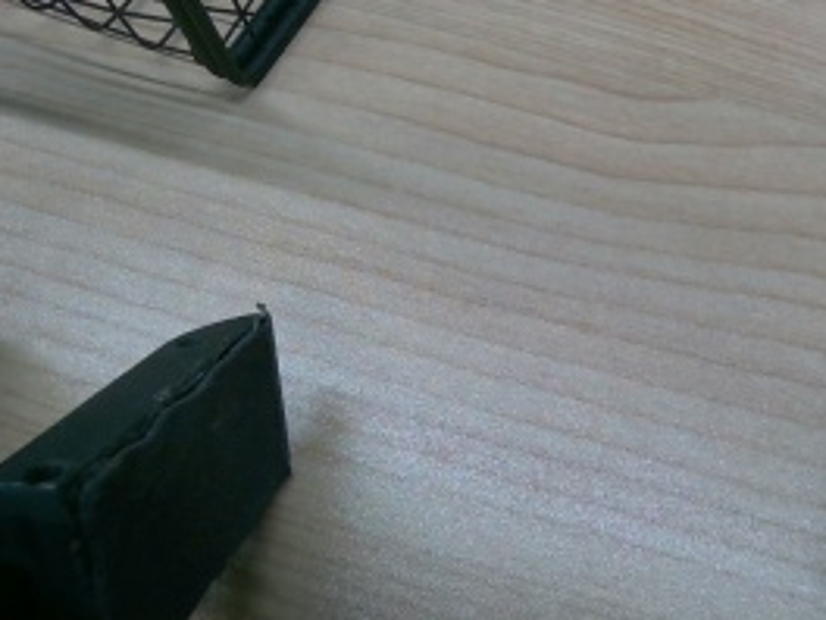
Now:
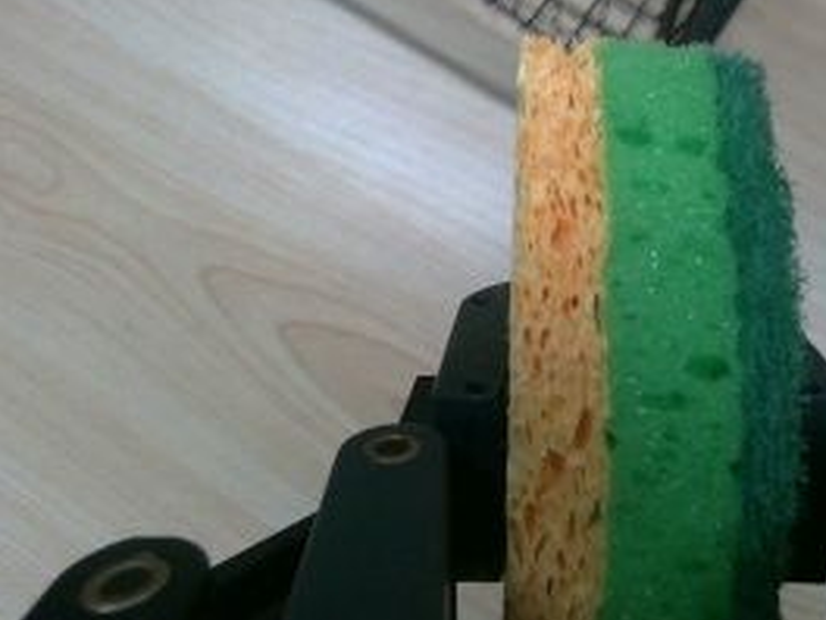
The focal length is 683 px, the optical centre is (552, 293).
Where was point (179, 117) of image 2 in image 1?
out of view
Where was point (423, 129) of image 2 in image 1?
out of view
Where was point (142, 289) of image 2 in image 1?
out of view
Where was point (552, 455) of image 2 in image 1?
moved
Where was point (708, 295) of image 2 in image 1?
moved
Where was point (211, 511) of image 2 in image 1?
out of view
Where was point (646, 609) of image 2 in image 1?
moved
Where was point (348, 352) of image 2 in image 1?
out of view
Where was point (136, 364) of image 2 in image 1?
out of view
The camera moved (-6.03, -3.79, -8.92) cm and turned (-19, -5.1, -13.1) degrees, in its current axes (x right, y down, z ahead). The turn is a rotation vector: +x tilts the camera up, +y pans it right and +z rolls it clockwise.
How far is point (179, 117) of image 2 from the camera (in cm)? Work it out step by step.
In image 1: out of view, so can't triangulate
Depth by eye ~ 20.3 cm
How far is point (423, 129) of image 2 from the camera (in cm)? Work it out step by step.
In image 1: out of view, so can't triangulate
Depth by eye ~ 20.1 cm
